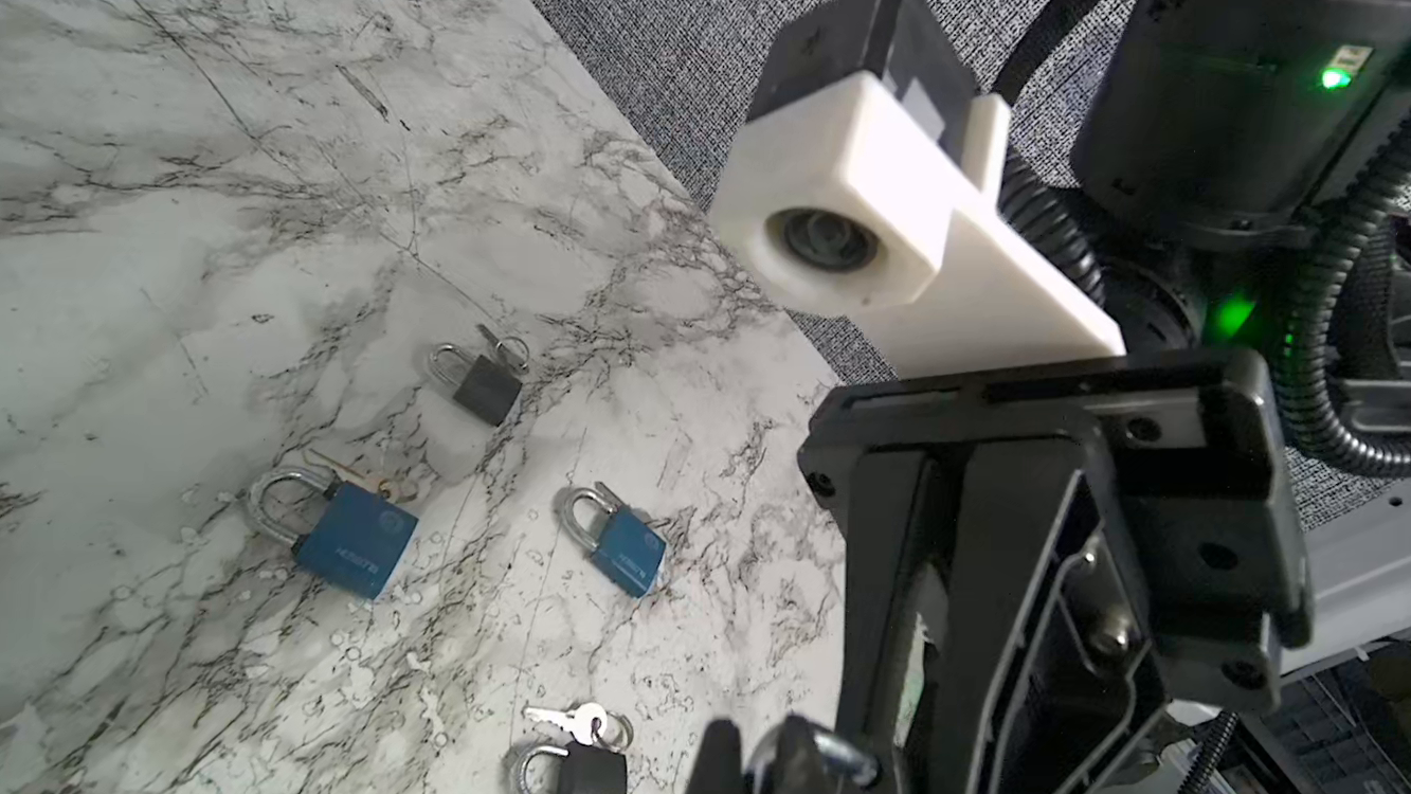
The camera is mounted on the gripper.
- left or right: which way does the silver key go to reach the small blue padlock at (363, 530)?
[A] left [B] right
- A
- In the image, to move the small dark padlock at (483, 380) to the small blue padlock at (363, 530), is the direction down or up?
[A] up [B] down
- B
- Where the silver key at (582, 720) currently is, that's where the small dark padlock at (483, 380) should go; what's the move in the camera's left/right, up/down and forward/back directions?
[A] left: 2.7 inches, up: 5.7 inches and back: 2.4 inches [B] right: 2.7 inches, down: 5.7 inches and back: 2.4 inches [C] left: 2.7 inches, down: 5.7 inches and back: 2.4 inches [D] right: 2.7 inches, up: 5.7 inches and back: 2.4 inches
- B
